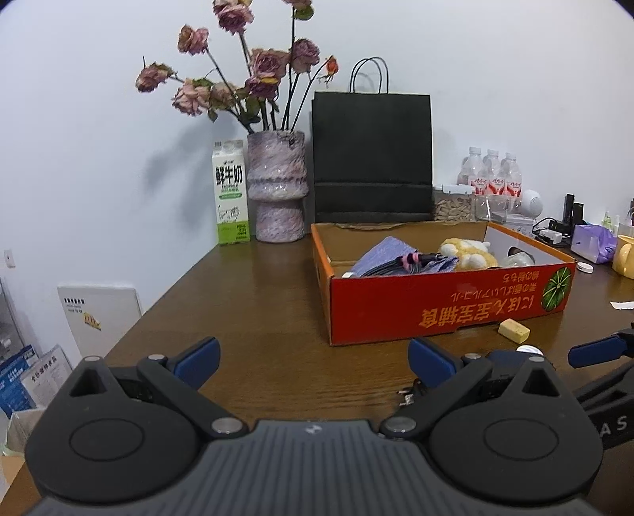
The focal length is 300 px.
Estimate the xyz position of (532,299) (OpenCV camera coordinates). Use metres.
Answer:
(0.257, 0.040, 0.279)

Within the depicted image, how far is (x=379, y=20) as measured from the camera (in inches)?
22.04

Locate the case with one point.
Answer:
[507,357]

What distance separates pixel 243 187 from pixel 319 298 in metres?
0.37

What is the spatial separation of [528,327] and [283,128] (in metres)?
0.56

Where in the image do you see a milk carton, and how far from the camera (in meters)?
(231, 194), 0.630 meters

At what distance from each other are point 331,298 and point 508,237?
1.199ft

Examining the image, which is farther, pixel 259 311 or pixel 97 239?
pixel 97 239

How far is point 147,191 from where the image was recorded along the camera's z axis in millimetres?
725

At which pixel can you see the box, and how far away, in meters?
[436,309], 0.269 meters

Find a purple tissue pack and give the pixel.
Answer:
(596, 241)

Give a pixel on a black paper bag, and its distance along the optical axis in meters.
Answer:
(372, 158), 0.589 meters

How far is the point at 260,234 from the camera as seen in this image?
659mm

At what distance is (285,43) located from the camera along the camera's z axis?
23.31 inches

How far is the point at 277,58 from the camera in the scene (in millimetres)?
432

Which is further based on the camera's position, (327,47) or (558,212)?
(558,212)

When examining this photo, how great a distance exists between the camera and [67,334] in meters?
0.90

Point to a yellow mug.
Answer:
(624, 256)

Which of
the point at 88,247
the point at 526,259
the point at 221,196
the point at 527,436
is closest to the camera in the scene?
the point at 527,436

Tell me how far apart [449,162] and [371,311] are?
0.61 meters

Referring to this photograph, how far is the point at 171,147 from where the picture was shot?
0.69 m

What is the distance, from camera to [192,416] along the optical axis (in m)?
0.06

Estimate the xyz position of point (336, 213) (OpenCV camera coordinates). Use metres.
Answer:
(0.047, -0.111, 0.623)
